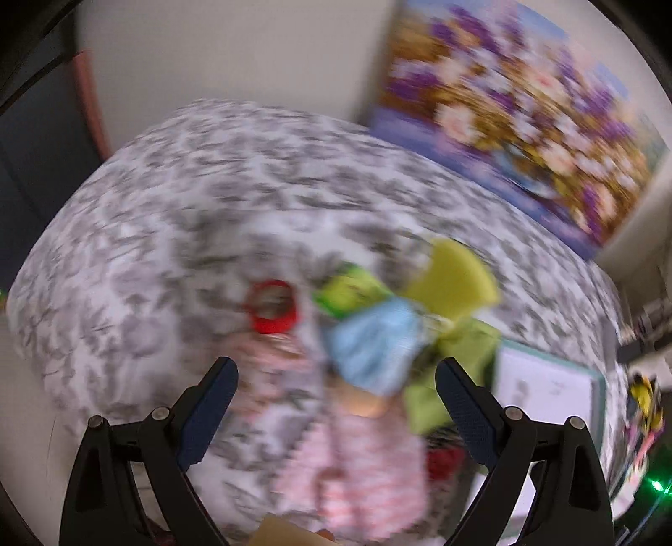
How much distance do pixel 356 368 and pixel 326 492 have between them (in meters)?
0.116

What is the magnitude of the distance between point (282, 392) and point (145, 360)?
0.149 metres

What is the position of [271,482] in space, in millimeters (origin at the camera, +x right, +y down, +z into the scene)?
(-55, 171, 175)

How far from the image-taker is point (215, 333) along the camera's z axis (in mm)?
232

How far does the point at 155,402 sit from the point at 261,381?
0.120 m

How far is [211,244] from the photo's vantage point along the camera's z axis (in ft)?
0.913

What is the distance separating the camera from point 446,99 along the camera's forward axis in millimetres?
326

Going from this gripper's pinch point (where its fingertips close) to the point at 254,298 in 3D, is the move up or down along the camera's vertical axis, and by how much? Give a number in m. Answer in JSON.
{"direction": "up", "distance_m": 0.025}

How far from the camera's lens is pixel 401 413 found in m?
0.192

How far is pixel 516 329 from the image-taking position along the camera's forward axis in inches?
10.93

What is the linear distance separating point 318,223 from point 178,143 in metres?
0.354

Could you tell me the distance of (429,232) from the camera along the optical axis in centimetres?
32.8

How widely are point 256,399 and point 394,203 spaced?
0.992 ft

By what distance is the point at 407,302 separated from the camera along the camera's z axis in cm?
21.3

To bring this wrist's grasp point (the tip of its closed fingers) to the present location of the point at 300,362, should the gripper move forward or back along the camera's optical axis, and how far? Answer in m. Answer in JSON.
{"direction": "forward", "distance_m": 0.081}

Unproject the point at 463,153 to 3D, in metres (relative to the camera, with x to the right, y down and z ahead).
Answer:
(0.239, -0.249, 0.388)

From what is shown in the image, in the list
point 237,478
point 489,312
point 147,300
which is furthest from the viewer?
point 489,312

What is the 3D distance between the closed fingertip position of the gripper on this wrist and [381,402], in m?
0.094

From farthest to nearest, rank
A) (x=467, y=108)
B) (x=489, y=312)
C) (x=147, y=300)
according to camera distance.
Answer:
(x=467, y=108) > (x=489, y=312) > (x=147, y=300)

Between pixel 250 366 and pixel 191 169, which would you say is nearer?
pixel 250 366

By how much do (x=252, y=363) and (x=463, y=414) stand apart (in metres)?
0.174

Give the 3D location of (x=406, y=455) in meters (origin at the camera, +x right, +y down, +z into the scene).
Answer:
(0.059, 0.137, 0.173)

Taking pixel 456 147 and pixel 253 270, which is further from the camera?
pixel 456 147

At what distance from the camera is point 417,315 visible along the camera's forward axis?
0.213 metres

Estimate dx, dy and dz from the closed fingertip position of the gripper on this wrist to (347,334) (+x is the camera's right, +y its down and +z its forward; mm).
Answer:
(10, 2, 72)

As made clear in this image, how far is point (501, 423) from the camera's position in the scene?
6.2cm

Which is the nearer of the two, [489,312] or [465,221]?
[489,312]
